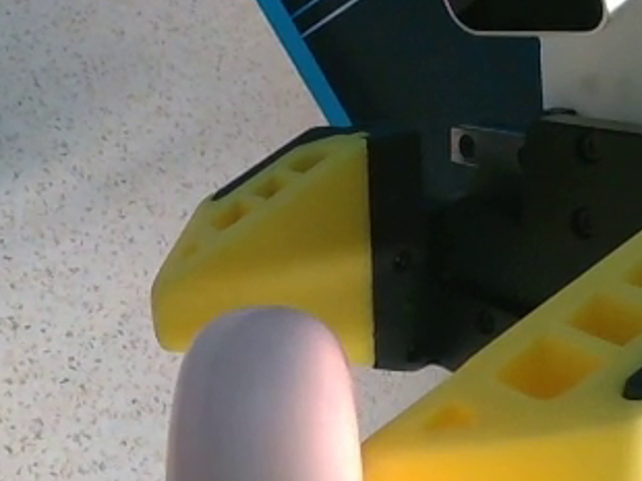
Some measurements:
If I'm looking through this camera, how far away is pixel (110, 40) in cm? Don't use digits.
forty-six centimetres

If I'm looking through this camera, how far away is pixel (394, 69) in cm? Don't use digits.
seventy centimetres

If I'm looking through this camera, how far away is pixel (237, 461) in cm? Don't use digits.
seven centimetres

